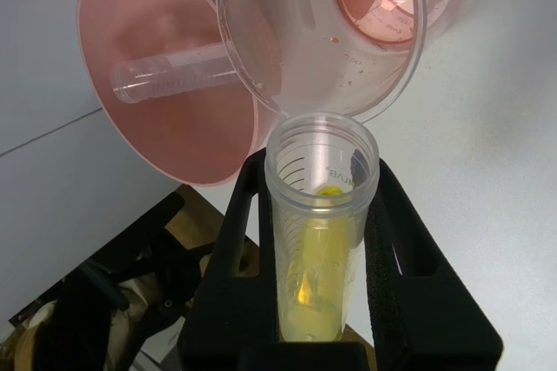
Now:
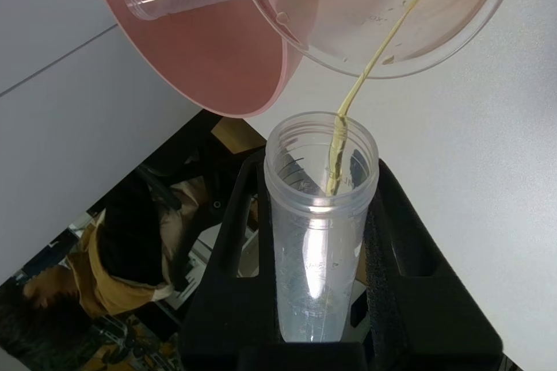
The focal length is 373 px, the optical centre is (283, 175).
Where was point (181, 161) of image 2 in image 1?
[132, 256]
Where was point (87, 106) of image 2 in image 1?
[47, 189]
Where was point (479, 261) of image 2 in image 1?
hidden
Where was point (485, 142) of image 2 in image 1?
[424, 206]
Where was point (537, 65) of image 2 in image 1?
[454, 138]
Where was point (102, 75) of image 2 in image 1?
[68, 160]
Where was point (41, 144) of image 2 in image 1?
out of view
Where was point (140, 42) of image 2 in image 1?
[120, 122]
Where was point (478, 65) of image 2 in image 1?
[410, 140]
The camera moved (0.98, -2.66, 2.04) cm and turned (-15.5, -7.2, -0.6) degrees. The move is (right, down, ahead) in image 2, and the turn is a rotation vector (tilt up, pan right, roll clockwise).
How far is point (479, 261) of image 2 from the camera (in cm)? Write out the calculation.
In image 1: hidden, so can't triangulate
Estimated depth ≈ 31.6 cm
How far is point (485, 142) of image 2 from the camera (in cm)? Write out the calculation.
In image 1: (424, 206)
Lens distortion: small
Corrected for the turn = (424, 206) rotated by (15.5, 7.2, 0.6) degrees = (483, 105)
Parallax in y = 105 - 142 = -37 px
Pixels from centre = 105 - 175 = -70 px
Depth = (focal length × move down - pixels from centre × move ahead) / parallax = (373 × (-2.66) - (-70) × 2.04) / (-37) = (-992.18 - (-142.8)) / (-37) = -849.38 / (-37) = 23.0 cm
